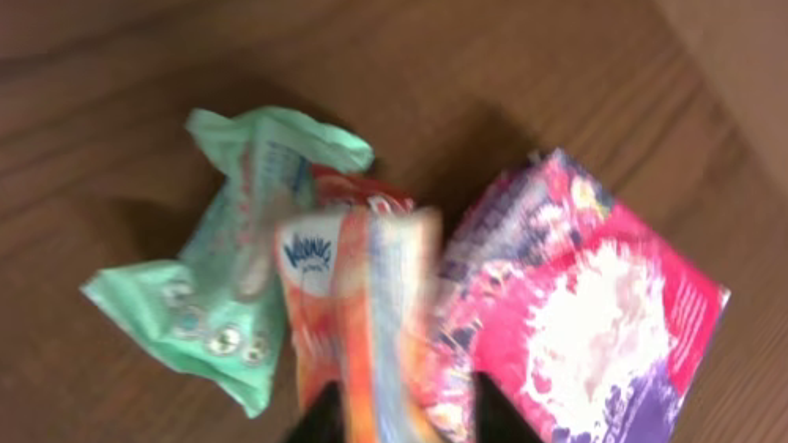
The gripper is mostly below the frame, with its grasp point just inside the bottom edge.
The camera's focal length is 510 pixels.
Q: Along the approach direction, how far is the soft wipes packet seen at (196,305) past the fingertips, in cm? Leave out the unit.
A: 8.7
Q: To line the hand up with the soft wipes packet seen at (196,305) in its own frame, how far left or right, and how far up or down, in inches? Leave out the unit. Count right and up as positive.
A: [-2.9, -1.2]
